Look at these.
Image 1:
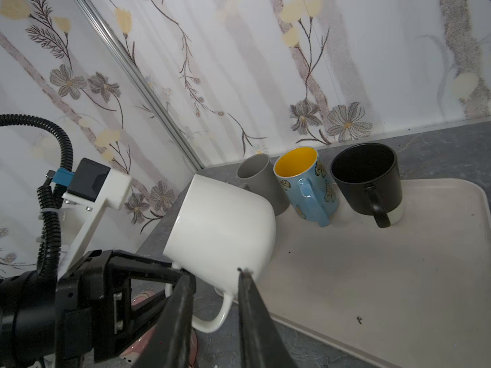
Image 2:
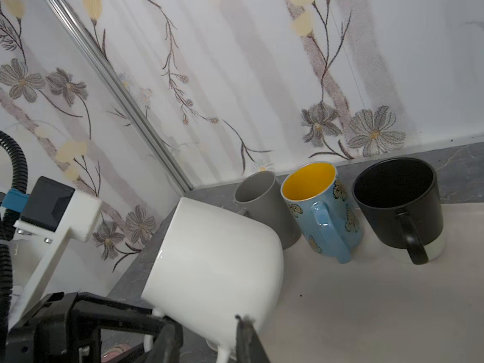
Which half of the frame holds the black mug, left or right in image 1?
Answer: Right
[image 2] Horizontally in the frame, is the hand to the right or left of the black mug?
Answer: Left
